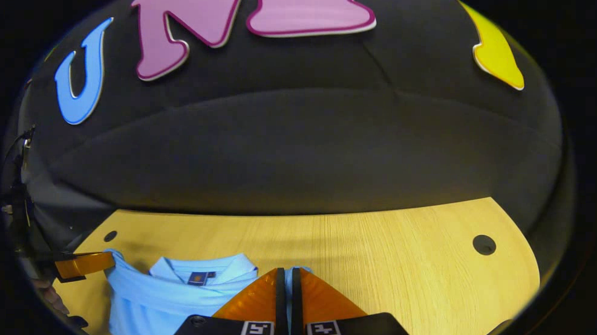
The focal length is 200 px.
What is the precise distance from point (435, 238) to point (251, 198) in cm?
32.9

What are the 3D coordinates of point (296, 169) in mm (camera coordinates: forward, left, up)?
(293, 3, -3)

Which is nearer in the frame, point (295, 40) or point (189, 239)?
point (295, 40)

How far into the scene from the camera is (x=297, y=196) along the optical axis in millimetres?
326

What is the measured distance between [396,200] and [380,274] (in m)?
0.162

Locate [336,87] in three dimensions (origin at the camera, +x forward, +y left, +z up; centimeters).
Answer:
(21.8, -4.7, 11.3)

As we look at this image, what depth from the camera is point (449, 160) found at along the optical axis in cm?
25.8

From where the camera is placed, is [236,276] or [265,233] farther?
[265,233]

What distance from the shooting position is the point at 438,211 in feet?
0.959

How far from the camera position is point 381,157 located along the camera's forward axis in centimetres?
26.9

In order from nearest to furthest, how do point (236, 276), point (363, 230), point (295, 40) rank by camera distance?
point (295, 40), point (236, 276), point (363, 230)

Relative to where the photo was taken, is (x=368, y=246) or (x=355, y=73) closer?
(x=355, y=73)

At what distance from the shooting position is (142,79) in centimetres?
19.7

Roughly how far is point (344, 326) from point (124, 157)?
0.458 metres

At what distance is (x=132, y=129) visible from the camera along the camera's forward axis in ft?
0.813

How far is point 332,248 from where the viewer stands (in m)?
0.265

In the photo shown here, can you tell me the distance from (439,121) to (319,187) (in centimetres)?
22.9

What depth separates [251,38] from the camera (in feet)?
0.596

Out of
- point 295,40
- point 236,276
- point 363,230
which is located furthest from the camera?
point 363,230

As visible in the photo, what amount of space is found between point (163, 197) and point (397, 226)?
475mm

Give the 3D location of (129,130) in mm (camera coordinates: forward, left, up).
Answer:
(249, 304, 87)

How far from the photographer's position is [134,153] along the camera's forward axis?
27.7cm

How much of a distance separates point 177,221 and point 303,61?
1.431ft
